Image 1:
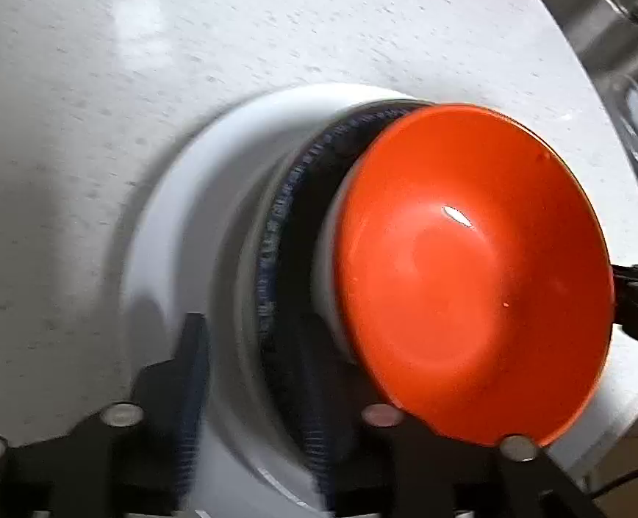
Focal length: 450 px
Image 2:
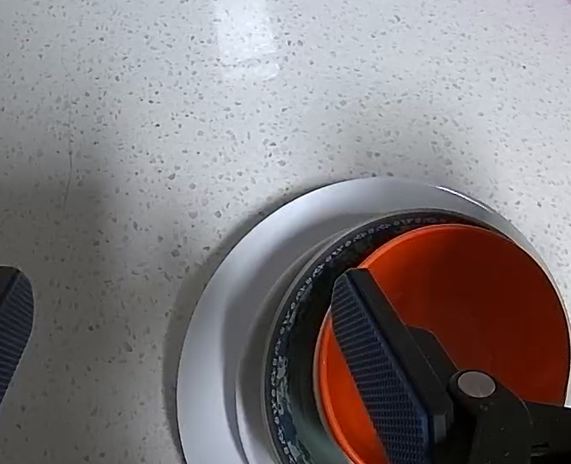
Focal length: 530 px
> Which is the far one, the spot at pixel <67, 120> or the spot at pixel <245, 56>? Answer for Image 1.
the spot at pixel <245, 56>
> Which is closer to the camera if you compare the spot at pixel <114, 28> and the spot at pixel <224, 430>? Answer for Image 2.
the spot at pixel <224, 430>
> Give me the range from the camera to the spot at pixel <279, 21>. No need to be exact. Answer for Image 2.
0.38 m
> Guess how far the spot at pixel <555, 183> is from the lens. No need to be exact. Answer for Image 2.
0.39 m
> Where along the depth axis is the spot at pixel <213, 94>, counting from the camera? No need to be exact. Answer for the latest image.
0.36 m
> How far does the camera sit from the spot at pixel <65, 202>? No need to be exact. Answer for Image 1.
0.21 m
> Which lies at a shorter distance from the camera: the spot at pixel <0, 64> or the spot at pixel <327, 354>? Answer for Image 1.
the spot at pixel <327, 354>
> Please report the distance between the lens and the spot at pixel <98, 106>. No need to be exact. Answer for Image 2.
0.34 m
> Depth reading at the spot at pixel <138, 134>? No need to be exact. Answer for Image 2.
0.34 m
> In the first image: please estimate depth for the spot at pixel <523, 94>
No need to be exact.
0.37 m
